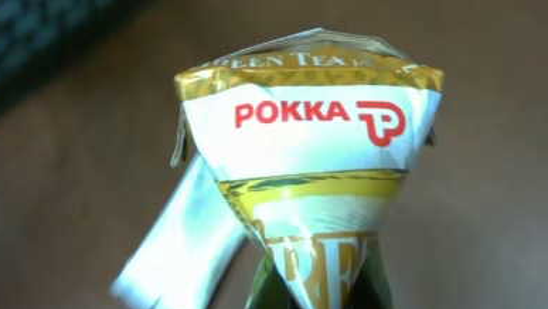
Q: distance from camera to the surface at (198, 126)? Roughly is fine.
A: ~10 cm
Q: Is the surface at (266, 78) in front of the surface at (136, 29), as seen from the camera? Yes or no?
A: yes
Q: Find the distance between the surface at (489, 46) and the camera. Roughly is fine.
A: ~35 cm
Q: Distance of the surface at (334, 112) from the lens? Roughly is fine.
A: ~8 cm
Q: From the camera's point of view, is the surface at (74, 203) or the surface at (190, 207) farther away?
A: the surface at (74, 203)
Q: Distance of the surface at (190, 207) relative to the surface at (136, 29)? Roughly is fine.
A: ~24 cm
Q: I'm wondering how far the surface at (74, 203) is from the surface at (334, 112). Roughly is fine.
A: ~40 cm
